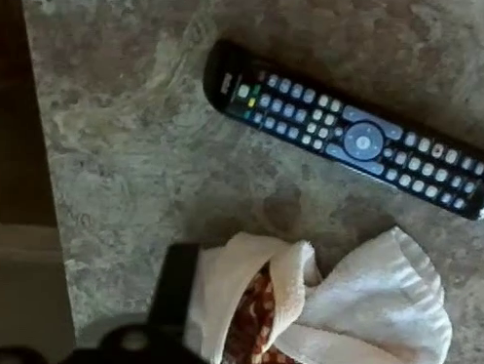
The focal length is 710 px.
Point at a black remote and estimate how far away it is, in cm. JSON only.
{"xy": [439, 170], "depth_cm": 45.4}
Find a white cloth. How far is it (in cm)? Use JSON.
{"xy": [361, 328], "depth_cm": 52.7}
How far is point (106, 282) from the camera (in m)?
0.588
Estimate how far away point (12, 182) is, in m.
1.173
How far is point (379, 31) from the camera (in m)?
0.455
